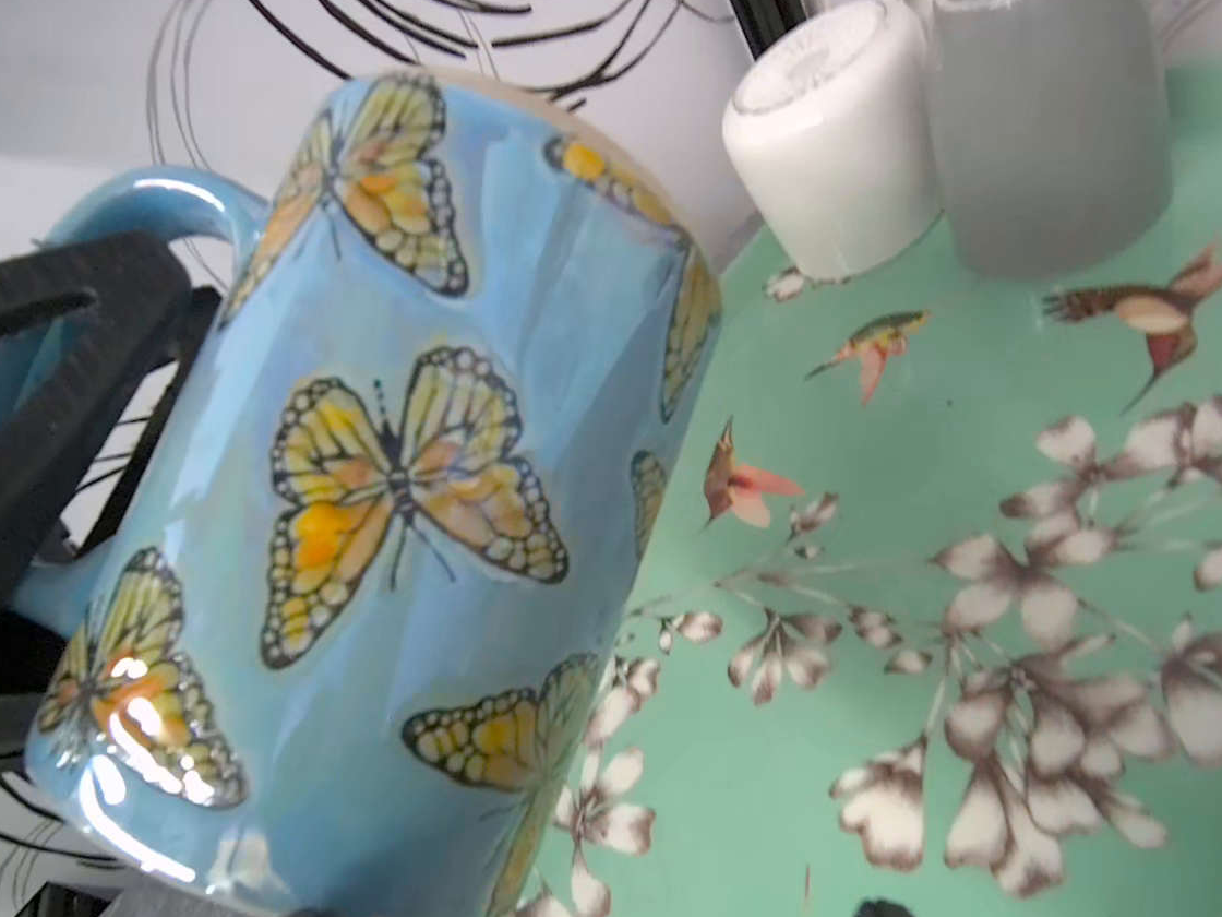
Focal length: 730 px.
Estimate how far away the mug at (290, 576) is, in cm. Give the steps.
Real span ≈ 10.3 cm
Endpoints: (193, 888), (447, 79)
Span in pixels = √((447 − 193)² + (888 − 79)²) = 848 px
Depth = focal length × real span ÷ span in pixels = 730 × 10.3 ÷ 848 = 8.9 cm
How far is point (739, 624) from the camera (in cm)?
29.4
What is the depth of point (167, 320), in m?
0.130
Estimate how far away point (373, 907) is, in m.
0.095
